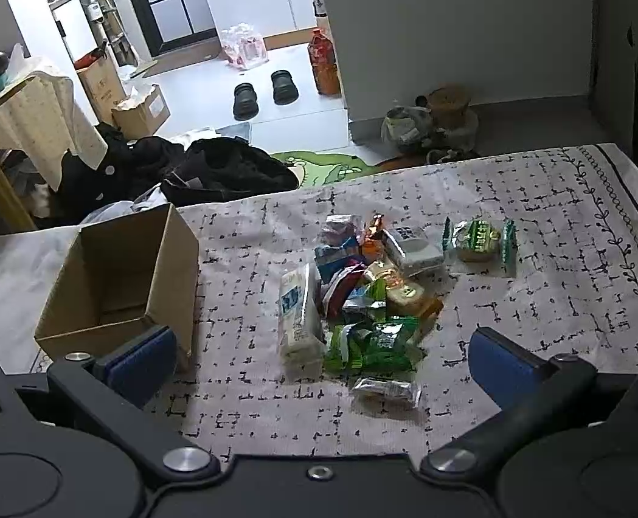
the spot at pixel (527, 4) → the spot at pixel (514, 2) length (mm):
46
depth excess of the spot at pixel (287, 17) over the spot at pixel (241, 273) (mm):
1782
deeper of the spot at pixel (527, 4) and the spot at pixel (494, 228):
spot at pixel (527, 4)
